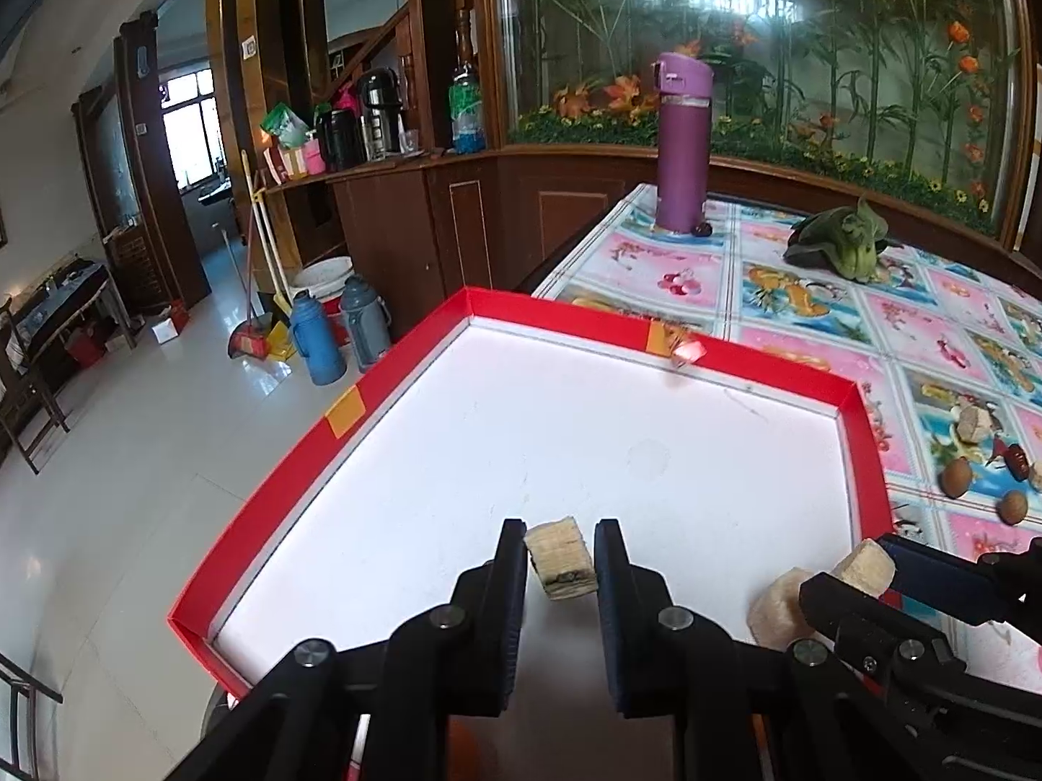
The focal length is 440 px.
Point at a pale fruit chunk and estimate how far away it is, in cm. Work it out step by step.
Location: (562, 557)
Endpoints: (534, 568), (588, 551)
Size in the image = √((588 - 534)² + (568 - 551)²) = 57 px
Actual size ≈ 1.4 cm
Distance from the camera = focal length · actual size / size in the image = 440 · 1.4 / 57 = 10.8 cm
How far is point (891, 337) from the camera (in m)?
0.310
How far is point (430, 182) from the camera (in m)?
1.197
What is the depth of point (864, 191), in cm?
93.8
